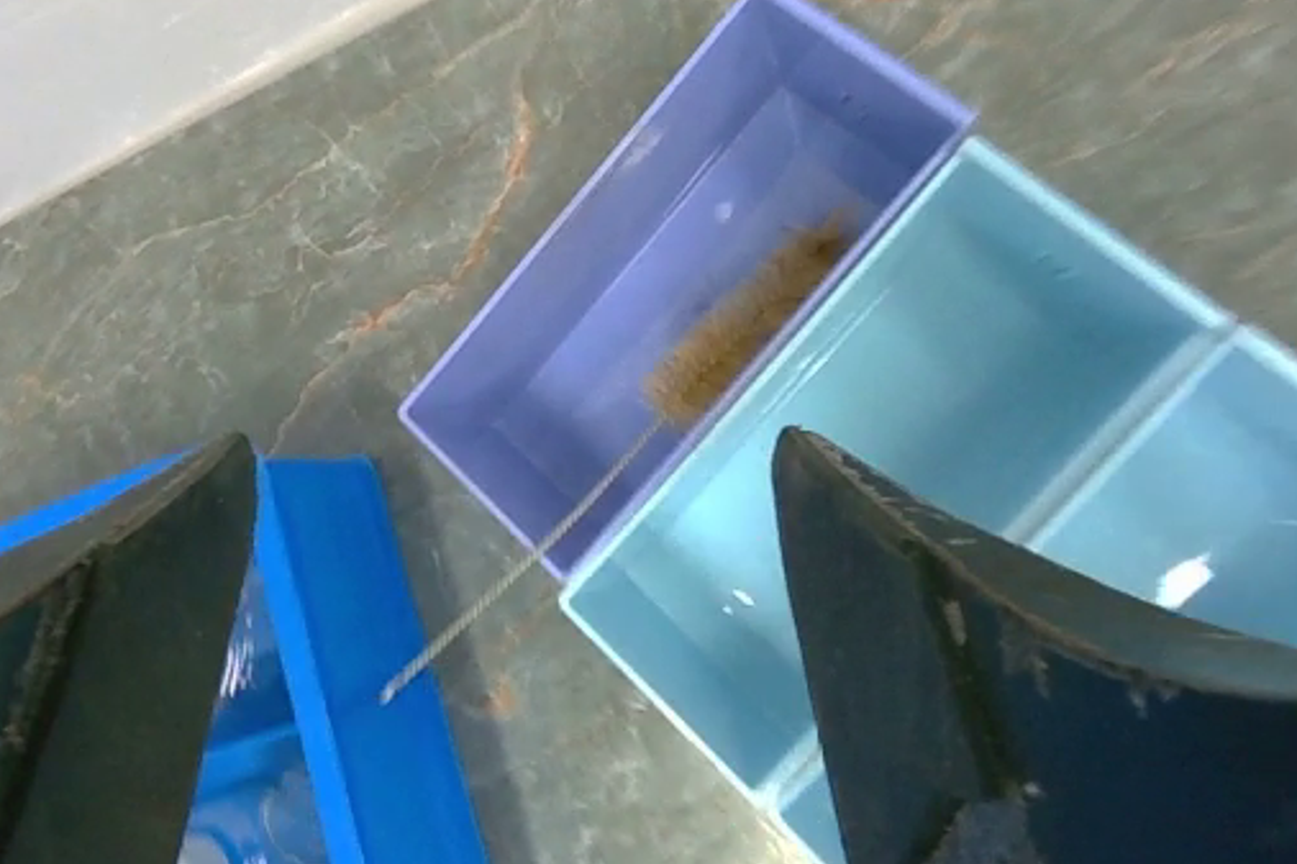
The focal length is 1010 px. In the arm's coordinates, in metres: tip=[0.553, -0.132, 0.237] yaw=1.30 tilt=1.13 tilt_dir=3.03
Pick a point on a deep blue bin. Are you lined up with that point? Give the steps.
Deep blue bin: at (344, 719)
Where the gripper would land if lowered straight down: (721, 516)
Gap right in the image ≈ -0.105 m
Gap up in the image ≈ -0.060 m
Image right, in the arm's axes = (cos(yaw), sin(yaw)) = (cos(1.30), sin(1.30)) = (0.267, 0.964)
Image up, in the arm's axes = (-sin(yaw), cos(yaw)) = (-0.964, 0.267)
Move = gap right × image right + gap up × image up = -0.105 × (0.267, 0.964) + (-0.060) × (-0.964, 0.267) = (0.030, -0.117) m
Goal = tip + move = (0.553, -0.132) + (0.030, -0.117) = (0.583, -0.249) m
Length of the move = √(0.030² + (-0.117)²) = 0.121 m
Lined up (within 0.02 m)? 0.121 ≥ 0.02, so no
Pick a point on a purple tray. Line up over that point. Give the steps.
Purple tray: at (718, 201)
Where the gripper would land if lowered straight down: (721, 516)
Gap right in the image ≈ 0.005 m
Gap up in the image ≈ 0.108 m
Image right, in the arm's axes = (cos(yaw), sin(yaw)) = (cos(1.30), sin(1.30)) = (0.267, 0.964)
Image up, in the arm's axes = (-sin(yaw), cos(yaw)) = (-0.964, 0.267)
Move = gap right × image right + gap up × image up = 0.005 × (0.267, 0.964) + 0.108 × (-0.964, 0.267) = (-0.103, 0.034) m
Goal = tip + move = (0.553, -0.132) + (-0.103, 0.034) = (0.450, -0.098) m
Length of the move = √((-0.103)² + 0.034²) = 0.108 m
Lined up before the move (within 0.02 m)? 0.108 ≥ 0.02, so no
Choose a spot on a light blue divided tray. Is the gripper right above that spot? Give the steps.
Light blue divided tray: at (972, 385)
Where the gripper would land if lowered straight down: (721, 516)
Gap right in the image ≈ 0.081 m
Gap up in the image ≈ 0.039 m
Image right, in the arm's axes = (cos(yaw), sin(yaw)) = (cos(1.30), sin(1.30)) = (0.267, 0.964)
Image up, in the arm's axes = (-sin(yaw), cos(yaw)) = (-0.964, 0.267)
Move = gap right × image right + gap up × image up = 0.081 × (0.267, 0.964) + 0.039 × (-0.964, 0.267) = (-0.016, 0.088) m
Goal = tip + move = (0.553, -0.132) + (-0.016, 0.088) = (0.537, -0.044) m
Length of the move = √((-0.016)² + 0.088²) = 0.089 m
Lined up (within 0.02 m)? 0.089 ≥ 0.02, so no
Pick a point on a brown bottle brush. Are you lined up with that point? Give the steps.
Brown bottle brush: at (744, 316)
Where the gripper would land if lowered straight down: (721, 516)
Gap right in the image ≈ 0.010 m
Gap up in the image ≈ 0.067 m
Image right, in the arm's axes = (cos(yaw), sin(yaw)) = (cos(1.30), sin(1.30)) = (0.267, 0.964)
Image up, in the arm's axes = (-sin(yaw), cos(yaw)) = (-0.964, 0.267)
Move = gap right × image right + gap up × image up = 0.010 × (0.267, 0.964) + 0.067 × (-0.964, 0.267) = (-0.062, 0.028) m
Goal = tip + move = (0.553, -0.132) + (-0.062, 0.028) = (0.491, -0.104) m
Length of the move = √((-0.062)² + 0.028²) = 0.068 m
Lined up (within 0.02 m)? 0.068 ≥ 0.02, so no
